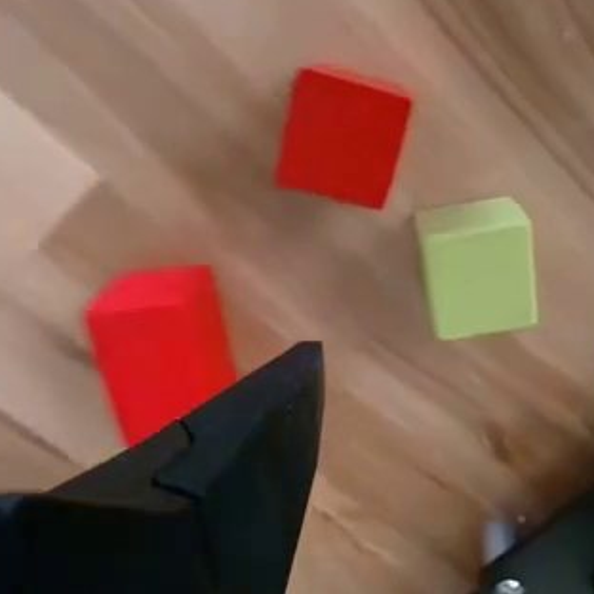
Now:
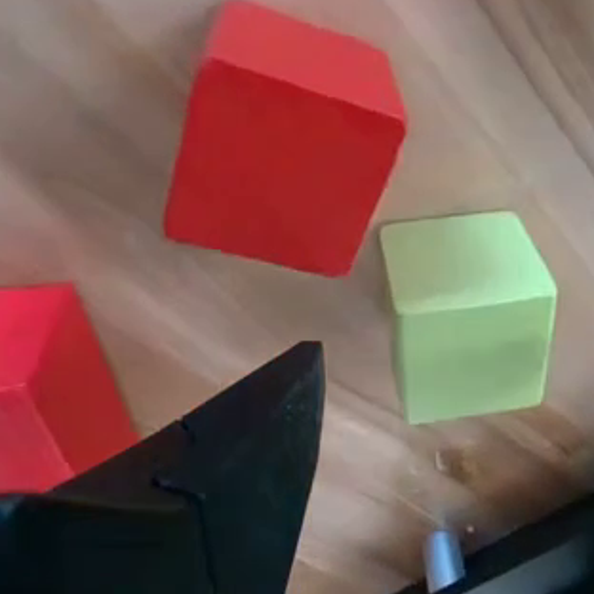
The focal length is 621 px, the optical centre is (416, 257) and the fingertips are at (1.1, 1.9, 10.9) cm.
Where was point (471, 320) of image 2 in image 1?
[473, 243]
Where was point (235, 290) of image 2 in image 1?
[314, 269]
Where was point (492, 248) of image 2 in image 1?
[490, 210]
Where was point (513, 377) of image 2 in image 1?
[512, 295]
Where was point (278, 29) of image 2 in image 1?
[340, 71]
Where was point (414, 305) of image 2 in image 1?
[432, 236]
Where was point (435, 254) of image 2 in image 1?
[450, 217]
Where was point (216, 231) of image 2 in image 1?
[305, 175]
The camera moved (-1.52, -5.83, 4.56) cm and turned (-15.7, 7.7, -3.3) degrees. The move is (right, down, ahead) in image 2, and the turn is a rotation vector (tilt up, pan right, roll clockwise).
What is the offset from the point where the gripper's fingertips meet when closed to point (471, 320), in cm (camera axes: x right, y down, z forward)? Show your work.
Match in image 1: (473, 243)
Lens distortion: small
With the camera's turn undone = (473, 243) rotated by (15.7, -7.7, 3.3) degrees = (395, 68)
Parallax in y = 68 - 320 = -252 px
Pixels from centre = 68 - 257 = -189 px
Depth = (focal length * move down - pixels from centre * move ahead) / parallax = (621 * (-5.83) - (-189) * 4.56) / (-252) = (-3620.43 - (-861.84)) / (-252) = -2758.59 / (-252) = 10.9 cm
Right of the camera = (x - centre x) * depth / focal length = (471 - 416) * 10.9 / 621 = 1.0 cm
Down from the camera = (y - centre y) * depth / focal length = (320 - 257) * 10.9 / 621 = 1.1 cm
Offset = (right, down, depth) - fingertips = (1.0, 1.1, 10.9) - (1.1, 1.9, 10.9) = (-0.1, -0.8, 0.0) cm
Between the fingers? yes
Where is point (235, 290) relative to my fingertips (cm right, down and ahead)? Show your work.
Match in image 1: (314, 269)
Lens distortion: small
With the camera's turn undone = (314, 269) rotated by (15.7, -7.7, 3.3) degrees = (225, 84)
Parallax in y = 84 - 290 = -206 px
Pixels from centre = 84 - 257 = -173 px
Depth = (focal length * move down - pixels from centre * move ahead) / parallax = (621 * (-5.83) - (-173) * 4.56) / (-206) = (-3620.43 - (-788.88)) / (-206) = -2831.55 / (-206) = 13.7 cm
Right of the camera = (x - centre x) * depth / focal length = (235 - 416) * 13.7 / 621 = -4.0 cm
Down from the camera = (y - centre y) * depth / focal length = (290 - 257) * 13.7 / 621 = 0.7 cm
Offset = (right, down, depth) - fingertips = (-4.0, 0.7, 13.7) - (1.1, 1.9, 10.9) = (-5.1, -1.2, 2.8) cm
Between the fingers? no
